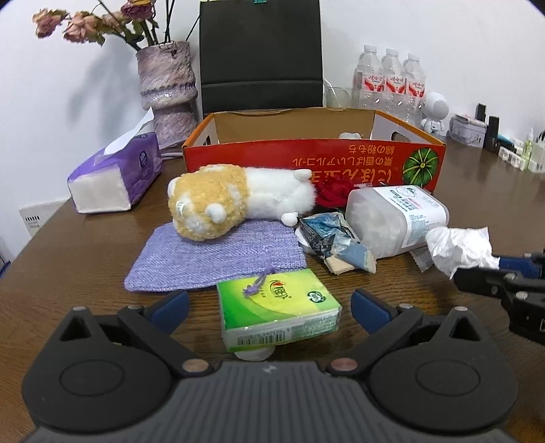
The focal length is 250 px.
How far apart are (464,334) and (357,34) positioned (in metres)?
0.671

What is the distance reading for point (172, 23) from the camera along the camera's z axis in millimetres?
438

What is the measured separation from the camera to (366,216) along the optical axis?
201 millimetres

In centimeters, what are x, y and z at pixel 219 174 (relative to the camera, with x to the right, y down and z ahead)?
(-4.1, -4.4, 20.3)

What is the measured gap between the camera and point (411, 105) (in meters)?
0.527

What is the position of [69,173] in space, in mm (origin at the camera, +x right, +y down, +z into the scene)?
(-681, -189, 649)

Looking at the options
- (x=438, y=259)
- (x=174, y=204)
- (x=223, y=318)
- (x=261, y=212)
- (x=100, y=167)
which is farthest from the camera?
(x=100, y=167)

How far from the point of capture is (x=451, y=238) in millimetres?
144

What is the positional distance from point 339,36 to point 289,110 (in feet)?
0.938

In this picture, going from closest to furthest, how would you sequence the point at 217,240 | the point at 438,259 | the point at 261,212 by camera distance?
1. the point at 438,259
2. the point at 217,240
3. the point at 261,212

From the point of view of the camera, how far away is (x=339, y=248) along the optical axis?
0.186 m

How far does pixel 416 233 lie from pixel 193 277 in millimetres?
177

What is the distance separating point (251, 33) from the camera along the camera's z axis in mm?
399

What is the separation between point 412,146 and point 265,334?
265mm

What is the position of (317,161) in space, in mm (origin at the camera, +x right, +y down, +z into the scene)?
(51, -73, 267)

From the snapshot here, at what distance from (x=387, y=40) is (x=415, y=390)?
0.721 meters

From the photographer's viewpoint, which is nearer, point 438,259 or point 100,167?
point 438,259

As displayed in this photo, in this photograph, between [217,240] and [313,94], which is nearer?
[217,240]

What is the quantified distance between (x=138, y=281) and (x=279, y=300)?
110 mm

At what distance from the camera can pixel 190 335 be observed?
15.2cm

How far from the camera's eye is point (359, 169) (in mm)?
276

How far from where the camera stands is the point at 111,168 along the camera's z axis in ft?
0.834

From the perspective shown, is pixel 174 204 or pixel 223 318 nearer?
pixel 223 318
